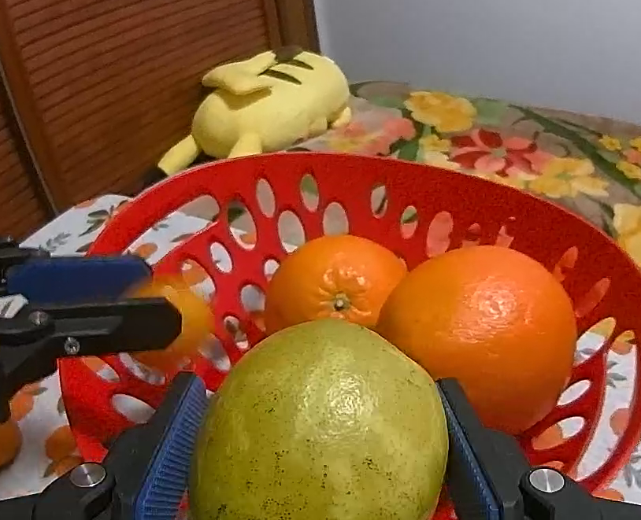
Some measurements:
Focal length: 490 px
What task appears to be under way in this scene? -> Moving fruit with a gripper
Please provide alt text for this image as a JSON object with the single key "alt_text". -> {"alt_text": "A gripper holds a yellow-green fruit near a red perforated basket containing orange fruits, with a yellow plush toy in the background."}
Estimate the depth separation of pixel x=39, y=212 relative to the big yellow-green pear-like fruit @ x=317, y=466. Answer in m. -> 0.74 metres
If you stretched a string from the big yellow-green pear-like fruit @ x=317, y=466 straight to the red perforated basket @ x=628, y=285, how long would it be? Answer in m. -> 0.16 metres
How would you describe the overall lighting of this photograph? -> Bright and fairly even
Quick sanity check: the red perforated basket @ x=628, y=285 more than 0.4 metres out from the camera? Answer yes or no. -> No
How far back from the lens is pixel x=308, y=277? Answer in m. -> 0.22 metres
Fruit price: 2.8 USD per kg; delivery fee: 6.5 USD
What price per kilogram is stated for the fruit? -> The stated price of the fruit is 2.8 USD per kg.
